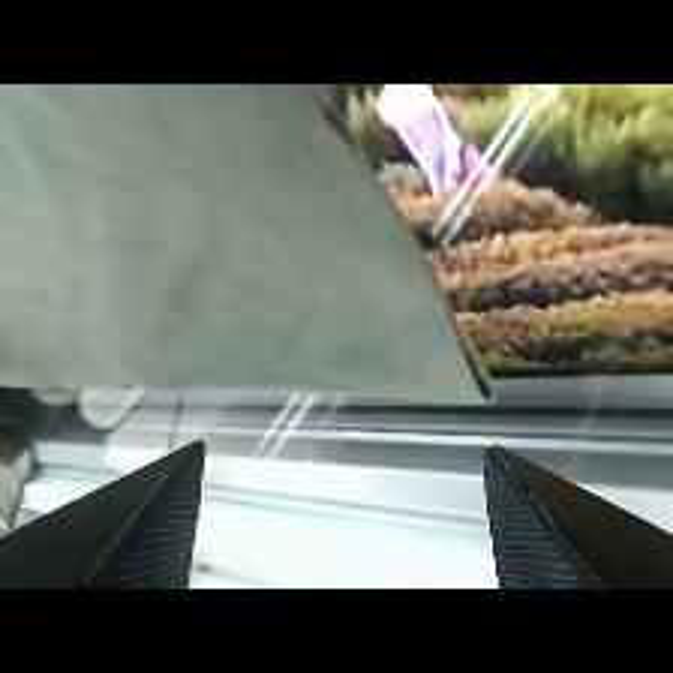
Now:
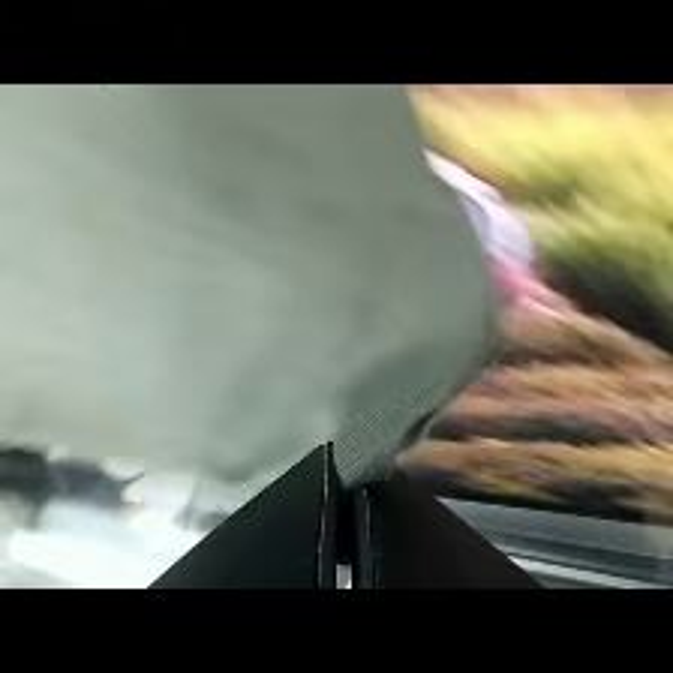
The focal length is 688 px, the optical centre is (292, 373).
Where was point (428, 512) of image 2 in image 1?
on the gripper
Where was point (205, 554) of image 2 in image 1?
on the gripper
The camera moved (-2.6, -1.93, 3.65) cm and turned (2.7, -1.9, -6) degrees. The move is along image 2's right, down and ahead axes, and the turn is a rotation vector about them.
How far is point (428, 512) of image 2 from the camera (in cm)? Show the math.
Same point in image 1: it moves with the camera, so can't triangulate
Depth by eye ≈ 13.1 cm
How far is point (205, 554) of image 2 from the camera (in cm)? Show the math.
Same point in image 1: it moves with the camera, so can't triangulate
Depth by eye ≈ 11.2 cm
